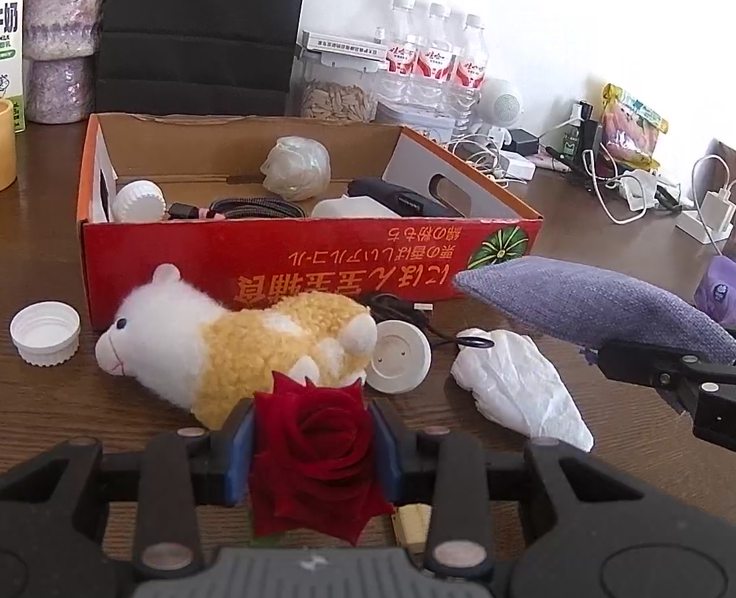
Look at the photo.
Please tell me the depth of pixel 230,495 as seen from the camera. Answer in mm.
approx. 95 millimeters
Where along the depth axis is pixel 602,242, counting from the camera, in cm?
approx. 59 centimeters
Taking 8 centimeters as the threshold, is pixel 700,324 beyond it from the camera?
yes
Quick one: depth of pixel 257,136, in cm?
approx. 46 centimeters
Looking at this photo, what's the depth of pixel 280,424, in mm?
approx. 130 millimeters
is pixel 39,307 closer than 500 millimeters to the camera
yes
